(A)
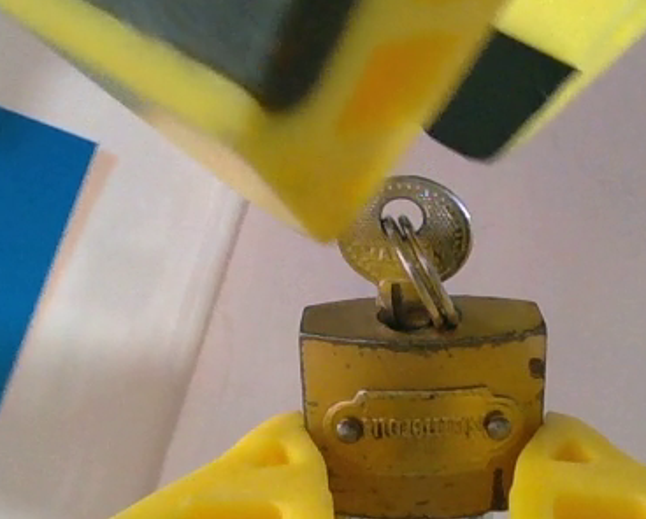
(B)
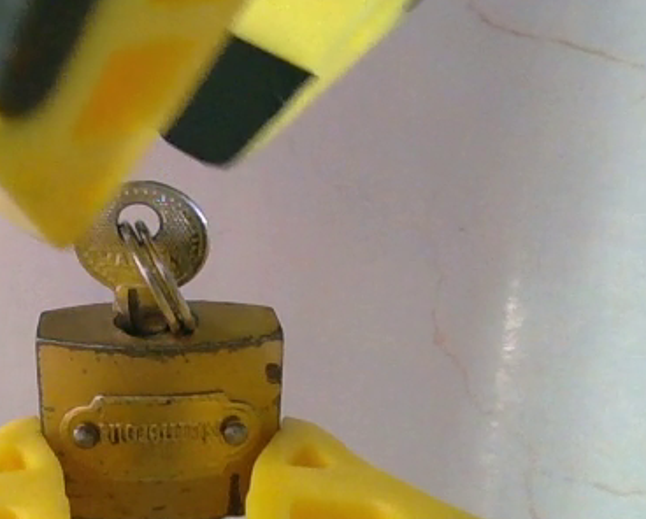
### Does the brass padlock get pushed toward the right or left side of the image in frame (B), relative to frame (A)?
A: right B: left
B

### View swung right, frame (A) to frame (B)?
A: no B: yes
B

